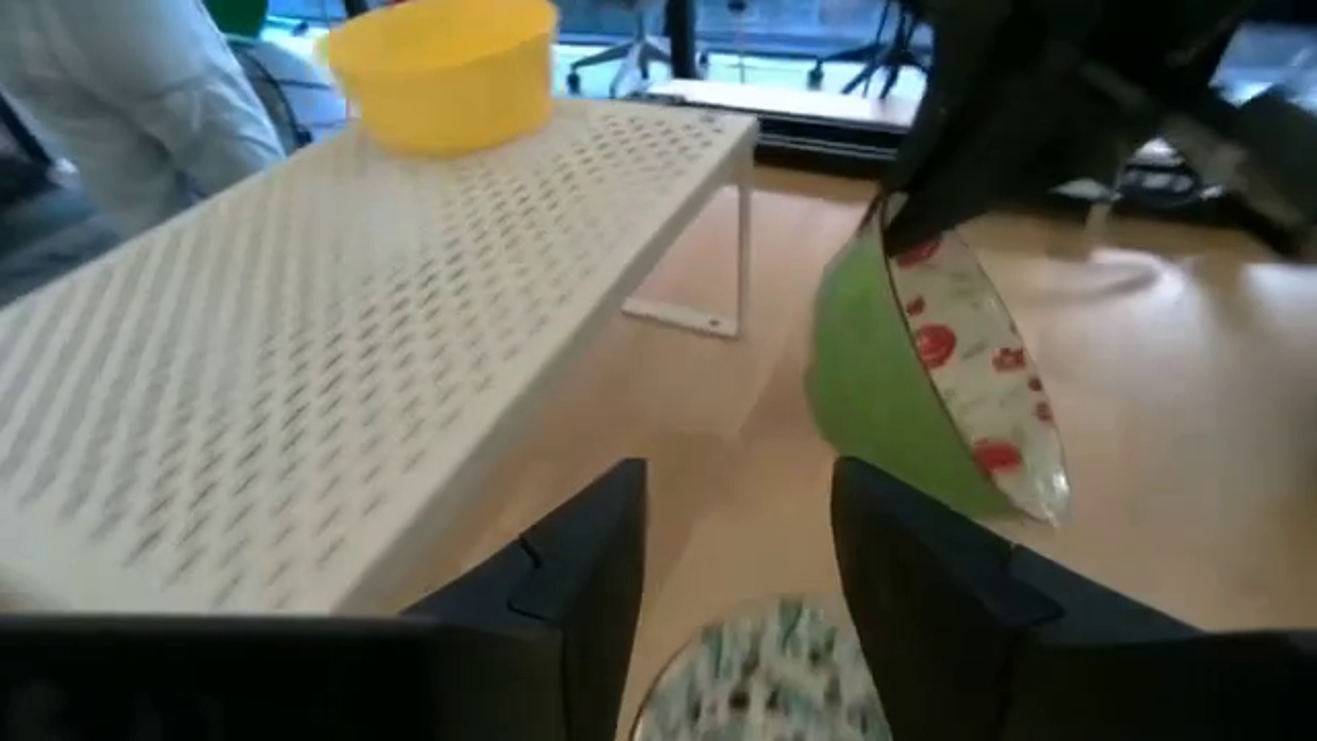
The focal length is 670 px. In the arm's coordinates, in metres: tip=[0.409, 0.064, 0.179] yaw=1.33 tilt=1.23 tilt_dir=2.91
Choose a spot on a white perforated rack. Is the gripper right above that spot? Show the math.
White perforated rack: at (272, 377)
Spot straight below the gripper: (723, 645)
Gap right in the image ≈ -0.140 m
Gap up in the image ≈ 0.093 m
Image right, in the arm's axes = (cos(yaw), sin(yaw)) = (cos(1.33), sin(1.33)) = (0.238, 0.971)
Image up, in the arm's axes = (-sin(yaw), cos(yaw)) = (-0.971, 0.238)
Move = gap right × image right + gap up × image up = -0.140 × (0.238, 0.971) + 0.093 × (-0.971, 0.238) = (-0.124, -0.114) m
Goal = tip + move = (0.409, 0.064) + (-0.124, -0.114) = (0.285, -0.050) m
Length of the move = √((-0.124)² + (-0.114)²) = 0.168 m
Lined up (within 0.02 m)? 0.168 ≥ 0.02, so no
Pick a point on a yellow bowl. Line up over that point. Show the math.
Yellow bowl: at (422, 73)
Spot straight below the gripper: (723, 645)
Gap right in the image ≈ -0.115 m
Gap up in the image ≈ 0.232 m
Image right, in the arm's axes = (cos(yaw), sin(yaw)) = (cos(1.33), sin(1.33)) = (0.238, 0.971)
Image up, in the arm's axes = (-sin(yaw), cos(yaw)) = (-0.971, 0.238)
Move = gap right × image right + gap up × image up = -0.115 × (0.238, 0.971) + 0.232 × (-0.971, 0.238) = (-0.253, -0.056) m
Goal = tip + move = (0.409, 0.064) + (-0.253, -0.056) = (0.156, 0.008) m
Length of the move = √((-0.253)² + (-0.056)²) = 0.259 m
Lined up to begin with (within 0.02 m)? 0.259 ≥ 0.02, so no
